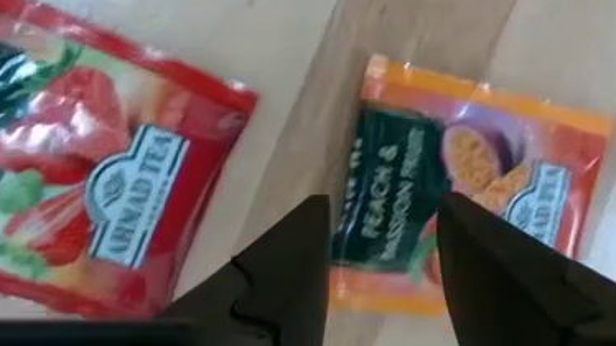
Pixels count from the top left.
Is the orange sachet at (478, 183) leftwards compared to the claw? Reply YES or NO.
NO
How far away along the pointing direction is the orange sachet at (478, 183) from the gripper fingertips? No need to be exact. Spell it out.
Four centimetres
